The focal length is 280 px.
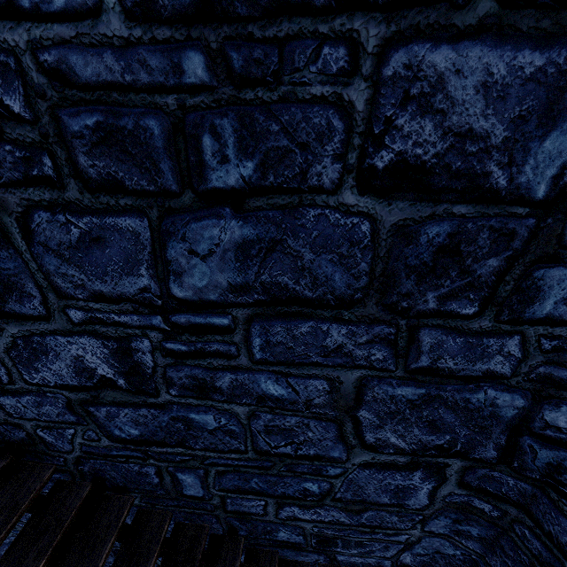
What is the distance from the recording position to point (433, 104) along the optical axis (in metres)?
1.11

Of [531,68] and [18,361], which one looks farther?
[18,361]

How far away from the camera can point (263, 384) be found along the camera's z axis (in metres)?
1.95

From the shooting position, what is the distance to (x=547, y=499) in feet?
6.59

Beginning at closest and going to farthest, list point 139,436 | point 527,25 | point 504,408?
point 527,25 < point 504,408 < point 139,436

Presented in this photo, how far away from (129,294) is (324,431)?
1672mm

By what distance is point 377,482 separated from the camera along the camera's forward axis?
2.40 m

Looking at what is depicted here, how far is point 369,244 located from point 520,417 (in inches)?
65.1

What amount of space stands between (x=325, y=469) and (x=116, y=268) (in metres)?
2.23

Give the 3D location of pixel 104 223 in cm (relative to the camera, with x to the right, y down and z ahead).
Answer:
(-94, -31, 148)

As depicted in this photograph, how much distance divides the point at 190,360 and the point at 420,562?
347 cm

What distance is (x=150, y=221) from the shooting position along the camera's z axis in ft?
4.75

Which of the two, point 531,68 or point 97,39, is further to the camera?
point 97,39

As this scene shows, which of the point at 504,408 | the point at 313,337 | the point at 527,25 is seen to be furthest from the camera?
the point at 504,408

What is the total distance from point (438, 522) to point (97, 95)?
401cm

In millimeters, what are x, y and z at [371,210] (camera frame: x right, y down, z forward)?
(412, -342, 1325)

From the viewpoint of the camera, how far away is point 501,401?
183 cm

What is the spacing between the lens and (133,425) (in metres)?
2.32

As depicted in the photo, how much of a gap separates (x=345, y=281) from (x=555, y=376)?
1.41 metres

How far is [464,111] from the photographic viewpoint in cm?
111

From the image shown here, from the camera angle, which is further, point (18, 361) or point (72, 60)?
point (18, 361)

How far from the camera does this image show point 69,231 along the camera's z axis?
1518mm

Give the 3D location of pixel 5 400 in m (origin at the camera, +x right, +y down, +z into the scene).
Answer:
(-2.26, 0.95, 2.31)
